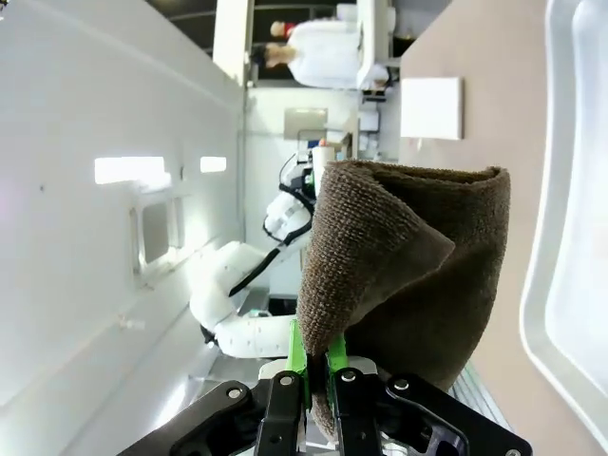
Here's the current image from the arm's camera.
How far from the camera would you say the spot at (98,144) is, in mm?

About 2032 mm from the camera.

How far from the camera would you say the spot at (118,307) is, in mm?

About 2312 mm from the camera.

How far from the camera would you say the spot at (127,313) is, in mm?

About 2435 mm from the camera.

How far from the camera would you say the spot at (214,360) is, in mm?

About 4394 mm from the camera.

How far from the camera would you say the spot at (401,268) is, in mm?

About 119 mm from the camera.

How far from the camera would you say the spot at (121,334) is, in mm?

About 2315 mm from the camera.

